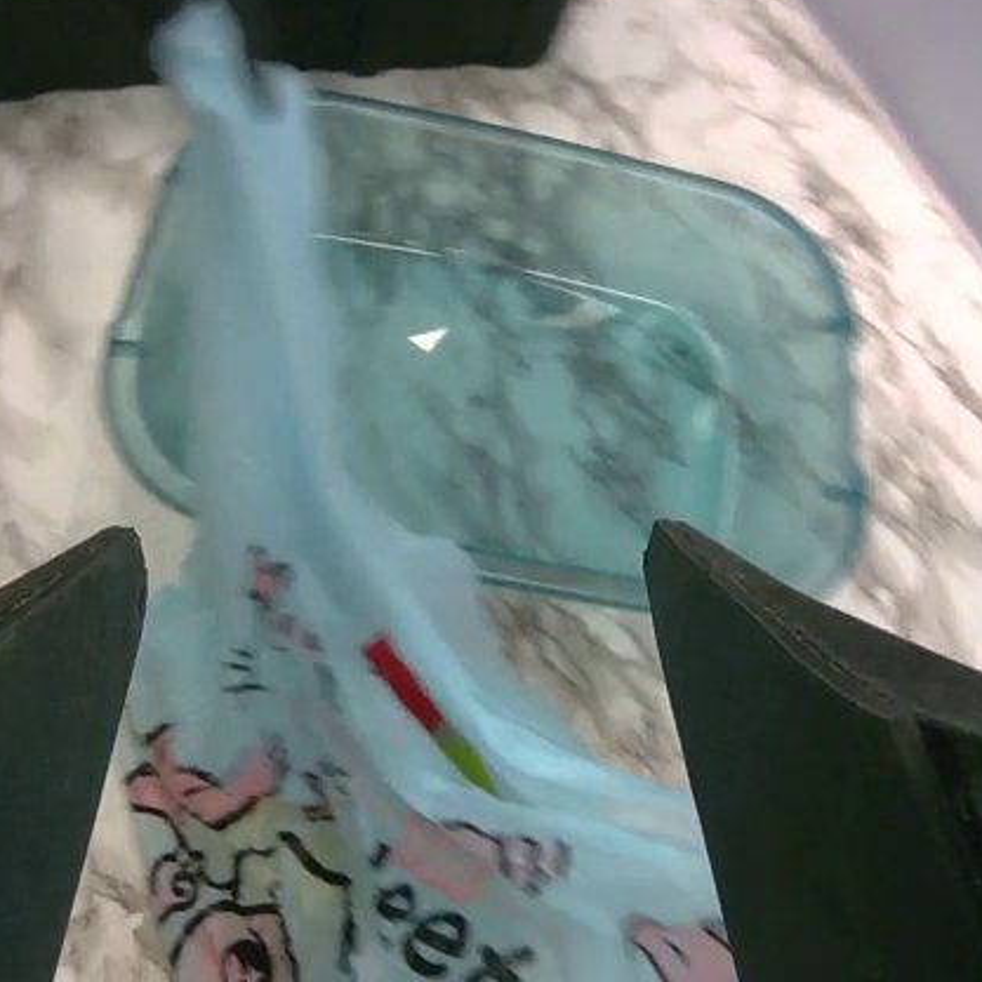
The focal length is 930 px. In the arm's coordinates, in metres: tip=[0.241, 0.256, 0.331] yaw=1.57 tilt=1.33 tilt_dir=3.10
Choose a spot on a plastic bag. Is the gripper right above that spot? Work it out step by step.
Plastic bag: pixel (366, 804)
Going straight down, the gripper lands at: (333, 689)
Error right in the picture ≈ 0.015 m
Error up in the picture ≈ -0.028 m
Picture right, in the arm's axes = (cos(yaw), sin(yaw)) = (cos(1.57), sin(1.57)) = (0.001, 1.000)
Picture up, in the arm's axes = (-sin(yaw), cos(yaw)) = (-1.000, 0.001)
Move = error right · picture right + error up · picture up = 0.015 · (0.001, 1.000) + (-0.028) · (-1.000, 0.001) = (0.028, 0.015) m
Goal = tip + move = (0.241, 0.256) + (0.028, 0.015) = (0.269, 0.271) m
Distance to move = √(0.028² + 0.015²) = 0.032 m
Lined up (within 0.02 m)? 0.032 ≥ 0.02, so no
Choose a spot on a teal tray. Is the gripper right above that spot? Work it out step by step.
Teal tray: pixel (596, 344)
Going straight down, the gripper lands at: (333, 689)
Error right in the picture ≈ 0.162 m
Error up in the picture ≈ 0.237 m
Picture right, in the arm's axes = (cos(yaw), sin(yaw)) = (cos(1.57), sin(1.57)) = (0.001, 1.000)
Picture up, in the arm's axes = (-sin(yaw), cos(yaw)) = (-1.000, 0.001)
Move = error right · picture right + error up · picture up = 0.162 · (0.001, 1.000) + 0.237 · (-1.000, 0.001) = (-0.237, 0.162) m
Goal = tip + move = (0.241, 0.256) + (-0.237, 0.162) = (0.004, 0.418) m
Distance to move = √((-0.237)² + 0.162²) = 0.287 m
Lined up (within 0.02 m)? 0.287 ≥ 0.02, so no
